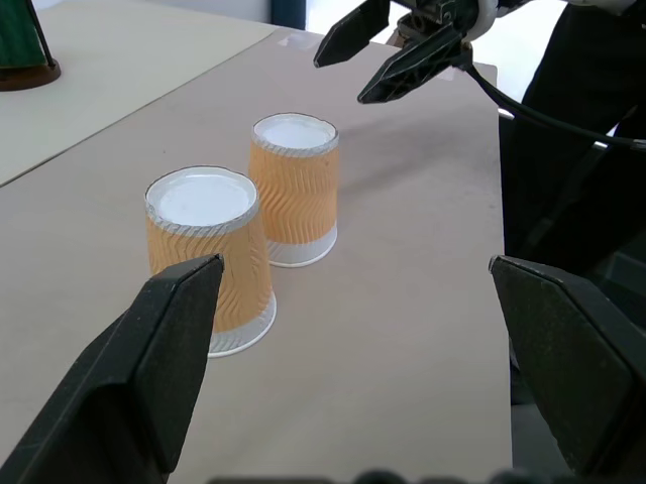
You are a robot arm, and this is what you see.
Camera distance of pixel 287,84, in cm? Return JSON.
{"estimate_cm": 52.9}

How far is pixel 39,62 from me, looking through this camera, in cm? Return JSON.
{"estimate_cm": 46.8}

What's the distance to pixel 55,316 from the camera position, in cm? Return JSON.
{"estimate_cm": 22.9}

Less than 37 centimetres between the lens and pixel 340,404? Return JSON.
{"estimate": true}

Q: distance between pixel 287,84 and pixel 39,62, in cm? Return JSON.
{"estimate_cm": 29.8}

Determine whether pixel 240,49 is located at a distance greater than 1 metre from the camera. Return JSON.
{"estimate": false}

